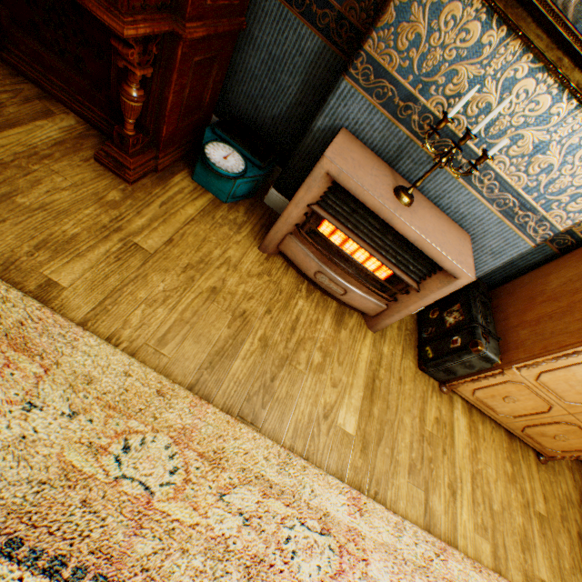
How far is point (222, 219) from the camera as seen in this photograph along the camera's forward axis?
7.31 ft

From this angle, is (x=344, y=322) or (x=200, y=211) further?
(x=344, y=322)

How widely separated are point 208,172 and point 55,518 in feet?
6.77

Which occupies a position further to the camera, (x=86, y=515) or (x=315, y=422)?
(x=315, y=422)

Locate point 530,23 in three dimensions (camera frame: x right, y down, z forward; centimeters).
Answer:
(113, -126, 137)

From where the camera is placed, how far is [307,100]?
2.23 metres

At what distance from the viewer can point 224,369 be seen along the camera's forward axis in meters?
1.67

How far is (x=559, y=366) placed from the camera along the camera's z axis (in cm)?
196

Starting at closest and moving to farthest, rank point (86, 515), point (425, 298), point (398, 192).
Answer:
point (86, 515) → point (398, 192) → point (425, 298)

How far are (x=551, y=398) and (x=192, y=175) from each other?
3.24m

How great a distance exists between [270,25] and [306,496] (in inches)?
116

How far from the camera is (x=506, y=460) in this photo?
2.52 meters

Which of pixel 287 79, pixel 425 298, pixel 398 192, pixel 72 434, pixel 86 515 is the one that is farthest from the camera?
pixel 287 79

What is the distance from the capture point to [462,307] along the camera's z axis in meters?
2.43

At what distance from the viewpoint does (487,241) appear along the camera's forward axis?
215cm

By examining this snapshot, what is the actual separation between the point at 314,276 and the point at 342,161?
86cm

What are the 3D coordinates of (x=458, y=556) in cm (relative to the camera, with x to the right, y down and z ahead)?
(104, 164, 180)

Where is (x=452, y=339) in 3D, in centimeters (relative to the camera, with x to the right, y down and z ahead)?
(129, 39, 233)

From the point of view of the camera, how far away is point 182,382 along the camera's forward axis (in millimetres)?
1529

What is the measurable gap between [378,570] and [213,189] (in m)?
2.60

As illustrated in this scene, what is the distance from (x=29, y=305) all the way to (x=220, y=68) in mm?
1924

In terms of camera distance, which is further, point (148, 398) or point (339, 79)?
point (339, 79)

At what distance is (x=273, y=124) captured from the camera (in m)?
2.43
